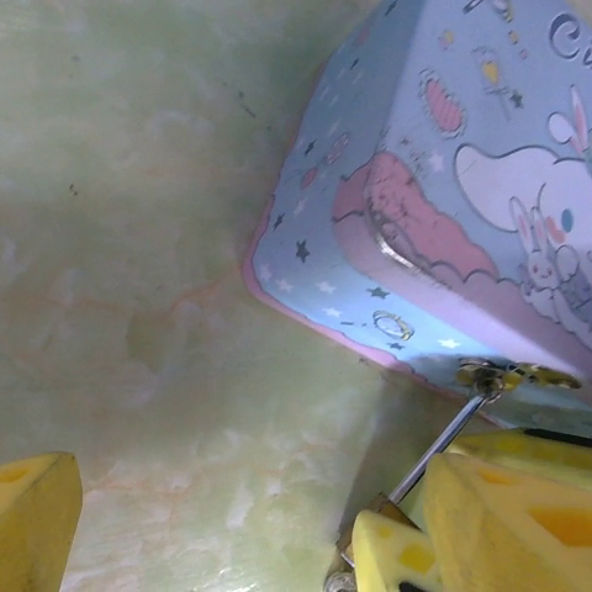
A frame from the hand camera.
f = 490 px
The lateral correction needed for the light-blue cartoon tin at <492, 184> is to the right.
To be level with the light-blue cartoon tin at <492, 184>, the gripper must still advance 0.068 m.
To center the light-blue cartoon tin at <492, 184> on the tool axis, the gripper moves 0.068 m to the right and 0.033 m up.
